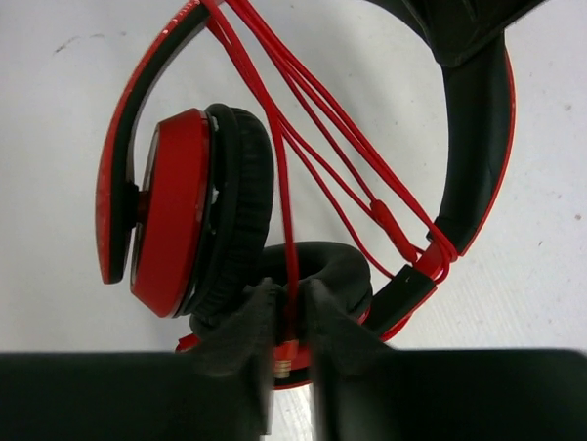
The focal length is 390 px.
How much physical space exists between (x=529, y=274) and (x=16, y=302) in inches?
16.38

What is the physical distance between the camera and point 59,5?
0.34 m

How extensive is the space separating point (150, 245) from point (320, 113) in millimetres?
237

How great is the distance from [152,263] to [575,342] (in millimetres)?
351

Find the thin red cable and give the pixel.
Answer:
[315,117]

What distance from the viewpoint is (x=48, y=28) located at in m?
0.34

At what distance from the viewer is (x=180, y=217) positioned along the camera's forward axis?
0.14 meters

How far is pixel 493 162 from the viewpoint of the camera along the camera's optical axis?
180mm

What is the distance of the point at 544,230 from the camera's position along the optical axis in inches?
13.31

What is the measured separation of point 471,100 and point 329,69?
199 mm

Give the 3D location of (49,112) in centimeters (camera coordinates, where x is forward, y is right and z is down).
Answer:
(32.1, -20.4, -9.0)

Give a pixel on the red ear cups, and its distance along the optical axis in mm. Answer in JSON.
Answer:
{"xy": [174, 210], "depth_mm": 138}

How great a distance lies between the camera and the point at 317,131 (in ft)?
1.11

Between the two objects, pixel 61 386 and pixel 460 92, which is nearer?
pixel 61 386

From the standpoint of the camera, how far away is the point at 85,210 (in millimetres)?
306

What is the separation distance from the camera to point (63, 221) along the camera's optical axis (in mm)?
303

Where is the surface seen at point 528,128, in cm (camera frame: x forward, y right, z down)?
(35.9, 22.2, -8.7)

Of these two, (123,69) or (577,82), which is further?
(577,82)

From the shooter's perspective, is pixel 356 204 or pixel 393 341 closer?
pixel 393 341
